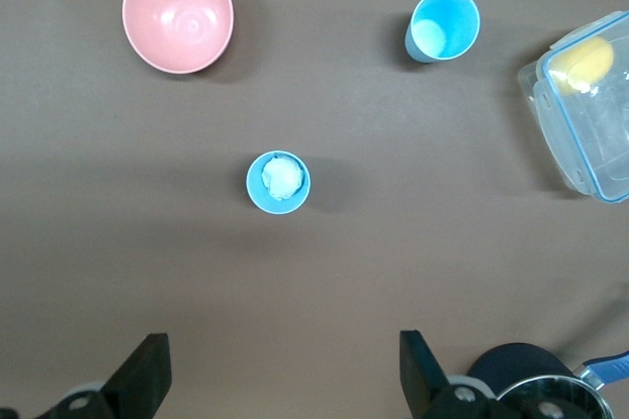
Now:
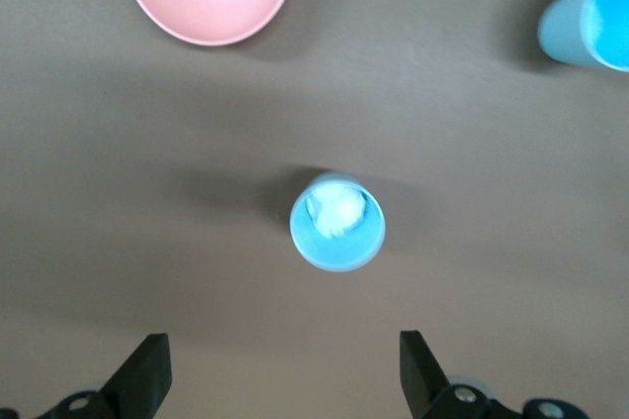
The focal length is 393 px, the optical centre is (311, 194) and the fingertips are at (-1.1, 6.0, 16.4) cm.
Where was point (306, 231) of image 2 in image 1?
[263, 197]
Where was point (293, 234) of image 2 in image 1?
[255, 200]
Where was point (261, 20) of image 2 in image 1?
[217, 52]
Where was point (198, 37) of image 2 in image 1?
[176, 69]
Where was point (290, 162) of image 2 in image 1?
[249, 152]
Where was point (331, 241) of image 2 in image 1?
[281, 202]
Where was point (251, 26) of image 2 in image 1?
[211, 57]
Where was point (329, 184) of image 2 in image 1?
[275, 159]
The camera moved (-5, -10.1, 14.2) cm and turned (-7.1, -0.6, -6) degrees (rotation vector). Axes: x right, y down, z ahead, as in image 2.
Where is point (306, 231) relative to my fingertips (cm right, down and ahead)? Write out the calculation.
Match in image 1: (263, 197)
Lens distortion: small
With the camera's turn undone = (263, 197) rotated by (7.1, 0.6, 6) degrees = (269, 143)
Disparity in y = 143 - 231 = -88 px
Pixels from centre = 143 - 194 = -51 px
Depth = (focal length * move down - pixels from centre * move ahead) / disparity = (393 * (-10.1) - (-51) * 14.2) / (-88) = (-3969.3 - (-724.2)) / (-88) = -3245.1 / (-88) = 36.9 cm
Right of the camera = (x - centre x) * depth / focal length = (306 - 311) * 36.9 / 393 = -0.5 cm
Down from the camera = (y - centre y) * depth / focal length = (231 - 194) * 36.9 / 393 = 3.5 cm
From the fingertips = (right, down, depth) - fingertips = (-0.5, 3.5, 36.9) - (-1.1, 6.0, 16.4) = (0.6, -2.5, 20.5) cm
Between the fingers? no
